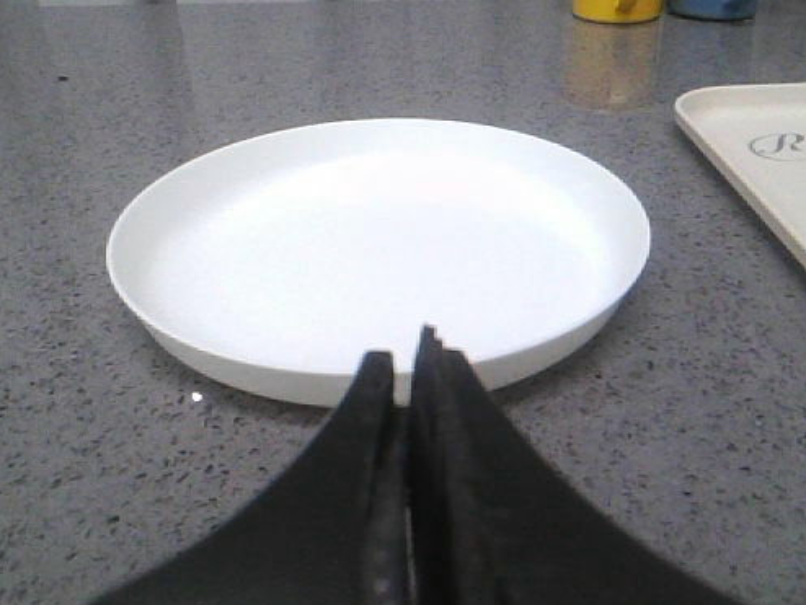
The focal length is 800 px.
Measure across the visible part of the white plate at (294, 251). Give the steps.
True size ≈ 16.9 cm
Opposite edges: (112, 277), (647, 243)
Size in pixels = √((647 − 112)² + (277 − 243)²) = 536 px
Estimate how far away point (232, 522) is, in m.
0.072
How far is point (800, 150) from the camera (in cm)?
37.1
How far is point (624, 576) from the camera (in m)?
0.064
